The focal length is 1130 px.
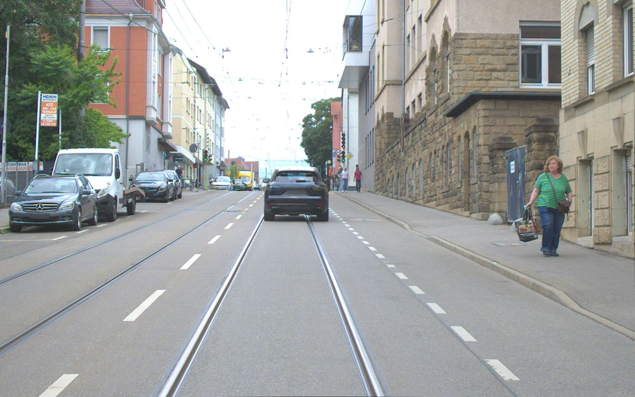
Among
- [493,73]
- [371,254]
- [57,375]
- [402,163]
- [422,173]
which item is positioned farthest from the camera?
[402,163]

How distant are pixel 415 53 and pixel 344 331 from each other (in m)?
54.4

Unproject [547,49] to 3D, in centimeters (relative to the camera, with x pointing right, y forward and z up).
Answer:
(903, 4408, 562)

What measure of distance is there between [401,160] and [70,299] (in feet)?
158

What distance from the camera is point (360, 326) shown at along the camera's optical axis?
1170cm

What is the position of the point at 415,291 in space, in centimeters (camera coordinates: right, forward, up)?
(130, 1471, -126)

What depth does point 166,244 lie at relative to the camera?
2275cm

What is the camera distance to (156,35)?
241ft

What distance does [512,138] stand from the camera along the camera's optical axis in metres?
30.5

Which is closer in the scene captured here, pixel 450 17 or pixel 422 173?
pixel 450 17

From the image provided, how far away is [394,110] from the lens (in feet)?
215

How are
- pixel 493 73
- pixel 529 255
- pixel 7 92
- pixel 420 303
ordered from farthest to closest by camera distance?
pixel 7 92
pixel 493 73
pixel 529 255
pixel 420 303

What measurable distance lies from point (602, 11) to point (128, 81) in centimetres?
4221

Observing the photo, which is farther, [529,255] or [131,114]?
[131,114]

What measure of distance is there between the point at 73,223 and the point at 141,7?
46.3m

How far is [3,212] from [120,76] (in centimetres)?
2571

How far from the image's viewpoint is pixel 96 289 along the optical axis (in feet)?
47.7

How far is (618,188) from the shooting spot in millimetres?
19753

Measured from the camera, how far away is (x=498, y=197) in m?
32.9

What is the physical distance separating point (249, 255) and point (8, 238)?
808cm

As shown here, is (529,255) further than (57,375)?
Yes

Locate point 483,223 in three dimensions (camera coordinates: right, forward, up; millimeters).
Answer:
(4599, 30980, -791)

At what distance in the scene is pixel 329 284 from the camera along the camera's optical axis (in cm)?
1548
